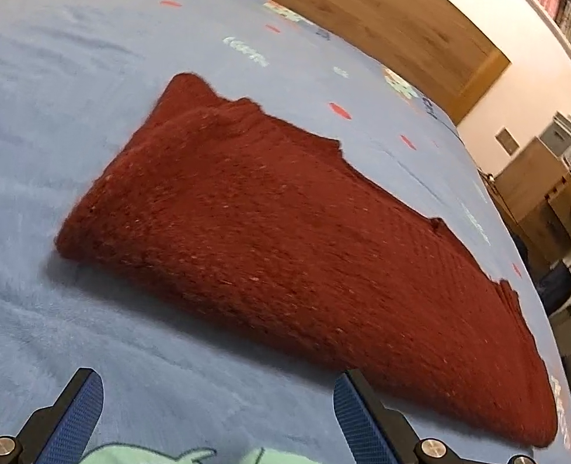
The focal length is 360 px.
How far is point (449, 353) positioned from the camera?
0.254m

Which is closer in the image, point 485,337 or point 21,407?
point 21,407

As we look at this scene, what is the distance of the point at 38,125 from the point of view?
0.197m

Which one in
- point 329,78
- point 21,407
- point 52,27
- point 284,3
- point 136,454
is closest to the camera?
point 21,407

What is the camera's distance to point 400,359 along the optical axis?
21.8 centimetres

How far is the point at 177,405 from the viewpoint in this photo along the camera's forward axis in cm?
14.4

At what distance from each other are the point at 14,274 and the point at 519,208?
79.95 inches

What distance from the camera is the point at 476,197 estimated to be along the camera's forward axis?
2.806ft

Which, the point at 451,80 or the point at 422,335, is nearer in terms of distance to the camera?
the point at 422,335

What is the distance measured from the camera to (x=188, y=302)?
0.542ft

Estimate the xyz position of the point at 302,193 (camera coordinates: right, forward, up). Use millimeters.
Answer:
(13, 267, 29)

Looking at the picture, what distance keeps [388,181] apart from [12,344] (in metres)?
0.465

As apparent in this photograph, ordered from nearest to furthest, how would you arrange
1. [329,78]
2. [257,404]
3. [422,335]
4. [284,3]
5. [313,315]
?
[257,404], [313,315], [422,335], [329,78], [284,3]

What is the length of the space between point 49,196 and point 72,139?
66 millimetres

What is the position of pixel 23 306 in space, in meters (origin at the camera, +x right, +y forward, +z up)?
(-0.110, 0.120, -0.029)

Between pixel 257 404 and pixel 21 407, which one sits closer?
pixel 21 407

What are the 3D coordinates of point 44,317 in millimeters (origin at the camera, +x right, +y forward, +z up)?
(-102, 125, -35)

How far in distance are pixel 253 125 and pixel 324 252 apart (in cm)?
13.2

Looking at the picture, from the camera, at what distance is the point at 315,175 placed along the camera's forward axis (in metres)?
0.292

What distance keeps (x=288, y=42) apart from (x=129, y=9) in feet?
1.378

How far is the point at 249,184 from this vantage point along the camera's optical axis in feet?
0.790

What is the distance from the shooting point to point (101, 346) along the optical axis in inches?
5.55

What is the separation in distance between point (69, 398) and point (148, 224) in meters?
0.107
